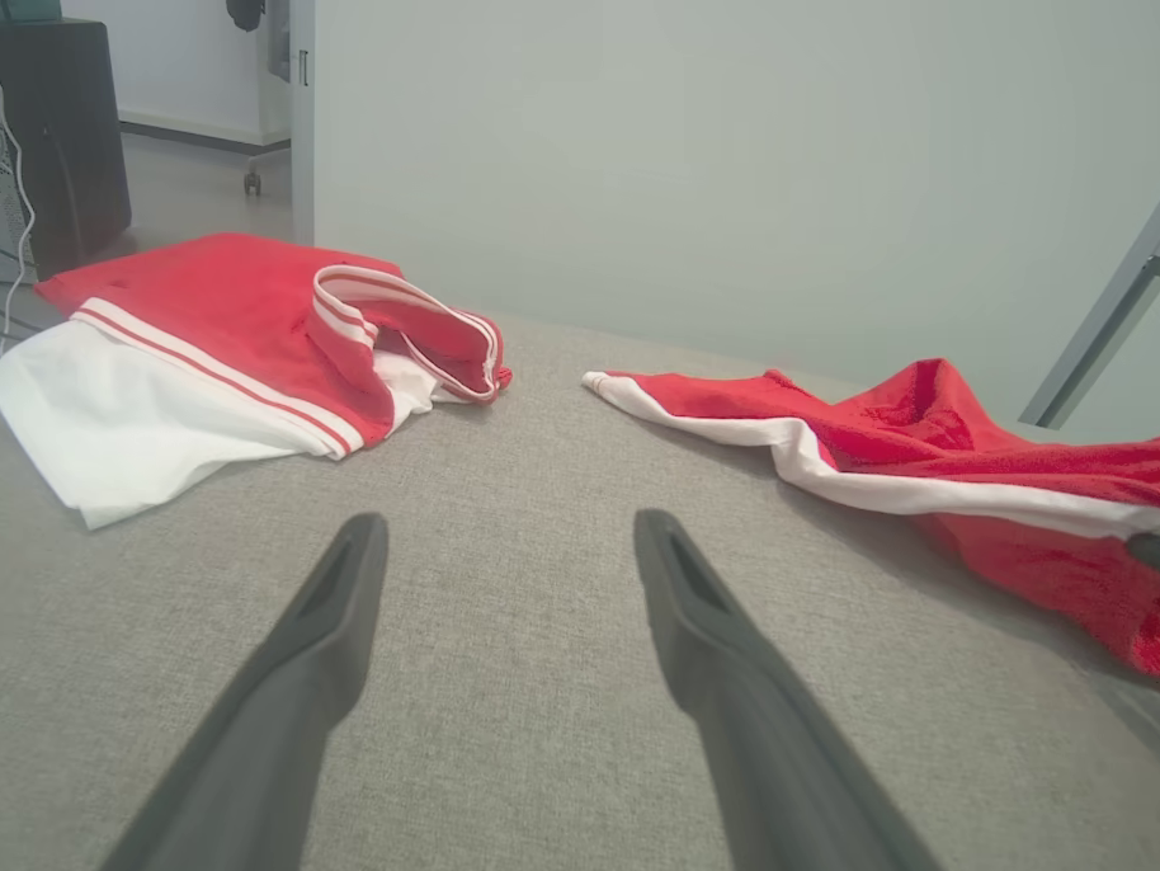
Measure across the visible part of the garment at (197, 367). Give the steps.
Physical size ≈ 20.5 cm
Opposite edges: (6, 421), (436, 300)
Size in the image = √((436 − 6)² + (421 − 300)²) = 447 px
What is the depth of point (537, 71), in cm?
65.6
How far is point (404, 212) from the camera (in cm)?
75.7
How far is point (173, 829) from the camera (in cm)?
5.9
